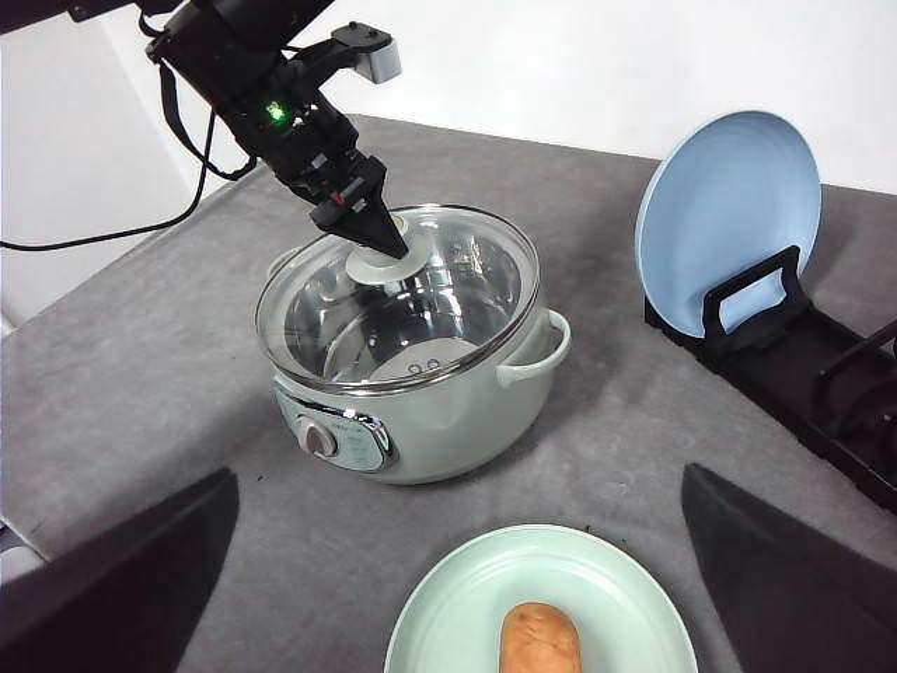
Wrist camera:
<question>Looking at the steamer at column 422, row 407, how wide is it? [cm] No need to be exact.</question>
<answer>My estimate is 23 centimeters.</answer>
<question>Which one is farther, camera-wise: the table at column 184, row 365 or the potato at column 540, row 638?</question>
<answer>The table is farther.</answer>
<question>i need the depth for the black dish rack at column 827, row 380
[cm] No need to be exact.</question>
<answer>48 centimeters from the camera.</answer>
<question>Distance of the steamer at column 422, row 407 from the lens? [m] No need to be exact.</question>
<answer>0.46 meters or so.</answer>
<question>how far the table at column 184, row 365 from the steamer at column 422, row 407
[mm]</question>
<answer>About 385 millimeters.</answer>
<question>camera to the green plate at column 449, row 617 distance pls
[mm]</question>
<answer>Roughly 458 millimeters from the viewpoint.</answer>
